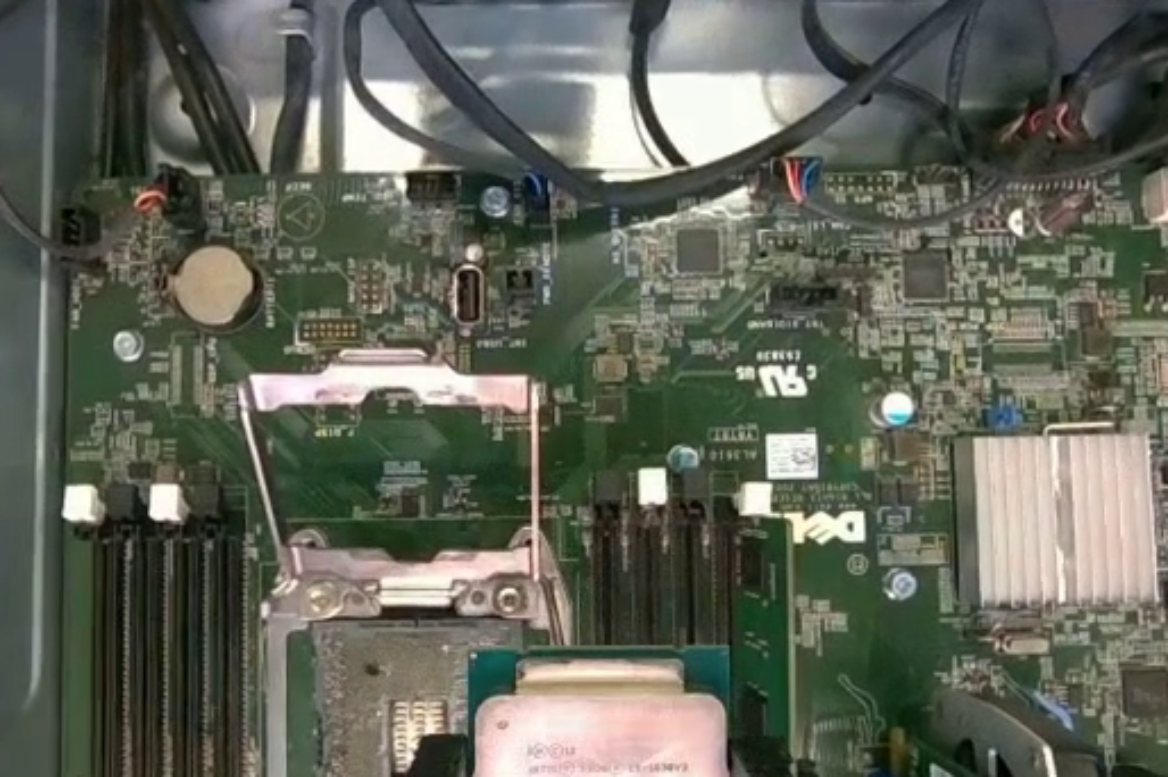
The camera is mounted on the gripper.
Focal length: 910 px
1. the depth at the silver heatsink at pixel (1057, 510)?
The camera is 21.7 centimeters from the silver heatsink at pixel (1057, 510).
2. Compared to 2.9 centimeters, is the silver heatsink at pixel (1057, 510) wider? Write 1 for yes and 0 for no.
1
